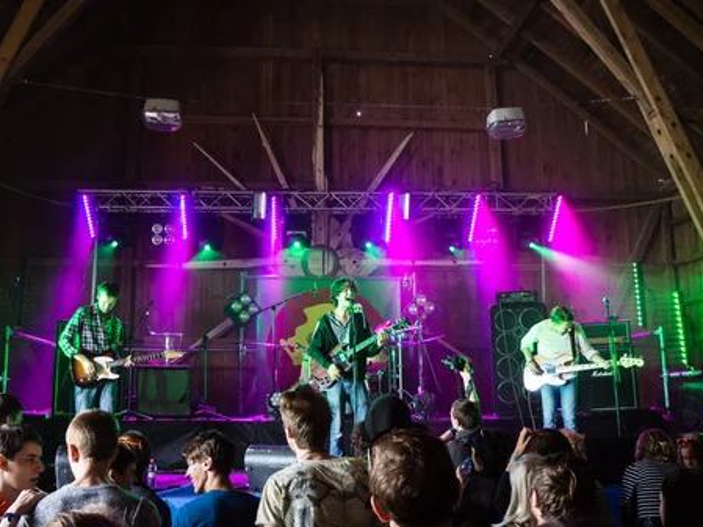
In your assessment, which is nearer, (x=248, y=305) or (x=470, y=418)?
(x=470, y=418)

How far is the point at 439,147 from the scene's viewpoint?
1282 cm

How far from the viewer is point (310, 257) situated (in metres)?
12.0

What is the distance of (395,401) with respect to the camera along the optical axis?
327 cm

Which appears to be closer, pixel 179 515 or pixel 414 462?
pixel 414 462

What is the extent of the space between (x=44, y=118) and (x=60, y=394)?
5322 mm

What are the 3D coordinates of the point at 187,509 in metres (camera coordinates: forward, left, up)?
(3.00, 0.66, -0.99)

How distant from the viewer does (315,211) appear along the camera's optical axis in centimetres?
1222

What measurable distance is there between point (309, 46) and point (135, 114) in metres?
3.20

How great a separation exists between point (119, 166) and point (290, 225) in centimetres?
305

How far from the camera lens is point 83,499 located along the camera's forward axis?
257 cm

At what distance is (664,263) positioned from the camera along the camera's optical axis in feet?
41.7

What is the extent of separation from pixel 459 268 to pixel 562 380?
4891mm

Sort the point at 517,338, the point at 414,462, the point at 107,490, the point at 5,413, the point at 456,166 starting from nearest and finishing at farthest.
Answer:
1. the point at 414,462
2. the point at 107,490
3. the point at 5,413
4. the point at 517,338
5. the point at 456,166

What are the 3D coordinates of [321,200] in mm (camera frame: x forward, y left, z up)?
(11652, 466, 978)

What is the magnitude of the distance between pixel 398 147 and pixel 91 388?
7282mm

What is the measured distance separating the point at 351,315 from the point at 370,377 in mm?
3685

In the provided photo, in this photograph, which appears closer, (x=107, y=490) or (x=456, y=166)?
(x=107, y=490)

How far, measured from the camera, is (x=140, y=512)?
261cm

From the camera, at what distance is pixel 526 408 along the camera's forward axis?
33.0ft

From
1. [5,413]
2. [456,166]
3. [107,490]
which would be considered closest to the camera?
[107,490]

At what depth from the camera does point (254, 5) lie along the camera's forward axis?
42.8 ft

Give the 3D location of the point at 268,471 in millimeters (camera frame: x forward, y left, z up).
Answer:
(4982, 555, -1392)
